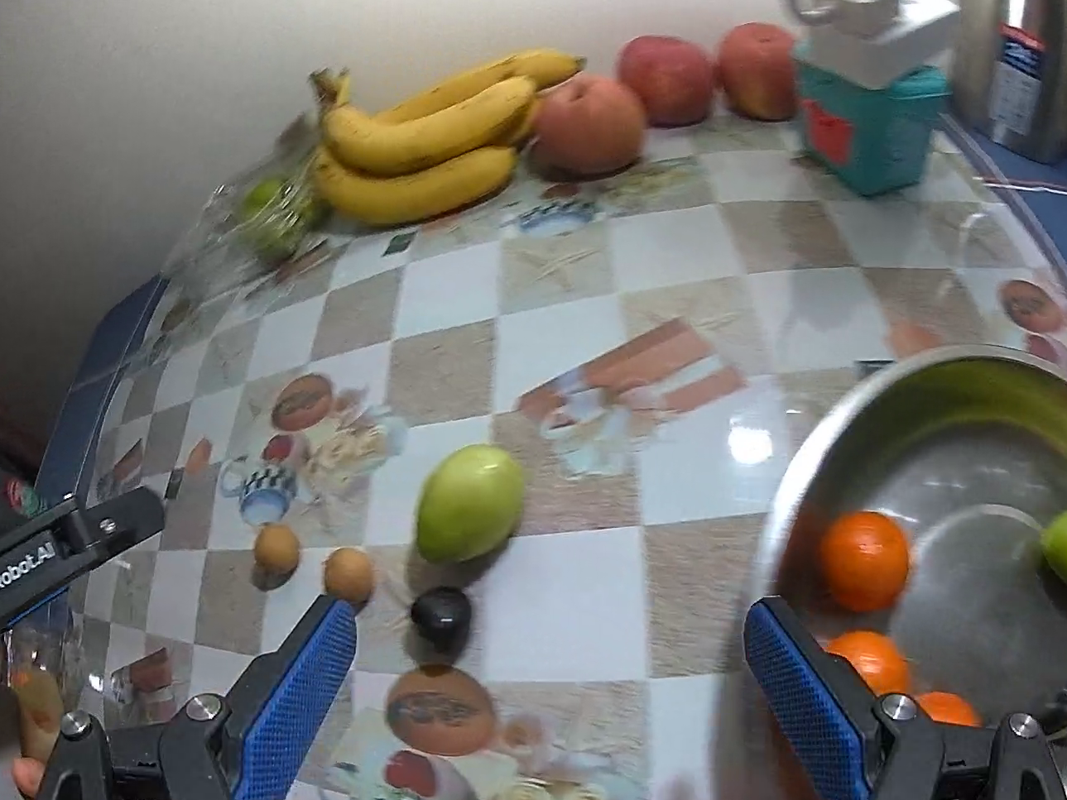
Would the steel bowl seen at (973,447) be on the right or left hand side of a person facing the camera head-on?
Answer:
Left.
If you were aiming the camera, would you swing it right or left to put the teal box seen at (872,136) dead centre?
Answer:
Right.
